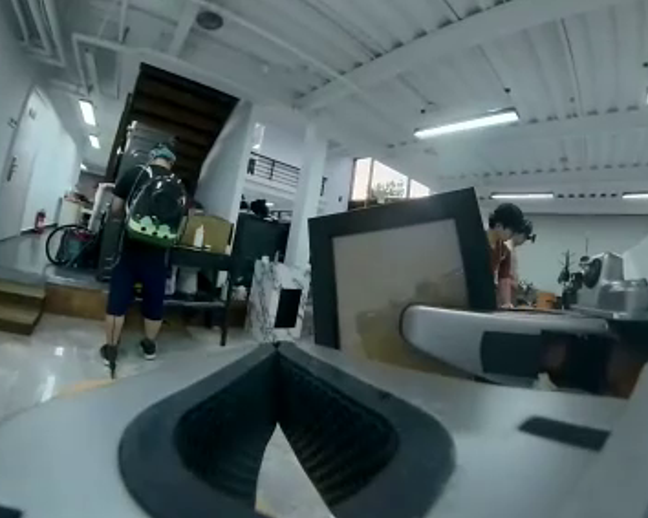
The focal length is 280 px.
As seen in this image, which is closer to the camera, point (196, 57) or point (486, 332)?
point (486, 332)

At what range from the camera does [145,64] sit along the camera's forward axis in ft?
6.661

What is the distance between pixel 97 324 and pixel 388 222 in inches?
104.77

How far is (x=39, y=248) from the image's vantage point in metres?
2.447

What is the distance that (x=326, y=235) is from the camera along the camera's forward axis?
0.589 ft

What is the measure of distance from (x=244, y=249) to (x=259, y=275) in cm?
43.4

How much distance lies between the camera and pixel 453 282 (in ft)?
0.511

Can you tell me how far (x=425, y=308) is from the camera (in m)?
0.149

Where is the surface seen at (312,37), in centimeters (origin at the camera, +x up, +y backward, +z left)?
(189.7, -191.6, 3.2)

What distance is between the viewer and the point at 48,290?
5.422ft

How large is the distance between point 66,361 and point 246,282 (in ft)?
6.565

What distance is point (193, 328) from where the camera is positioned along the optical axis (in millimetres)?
2505

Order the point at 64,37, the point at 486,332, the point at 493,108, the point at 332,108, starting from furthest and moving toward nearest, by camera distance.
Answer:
the point at 332,108, the point at 493,108, the point at 64,37, the point at 486,332

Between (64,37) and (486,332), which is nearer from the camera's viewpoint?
(486,332)

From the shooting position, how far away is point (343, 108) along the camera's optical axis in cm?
317.1

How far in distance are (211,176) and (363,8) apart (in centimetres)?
277.7

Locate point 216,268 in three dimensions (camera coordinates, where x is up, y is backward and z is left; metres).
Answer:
(-0.095, -2.200, 0.886)

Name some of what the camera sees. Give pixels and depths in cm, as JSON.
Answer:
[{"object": "backpack", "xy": [160, 200], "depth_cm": 137.5}]
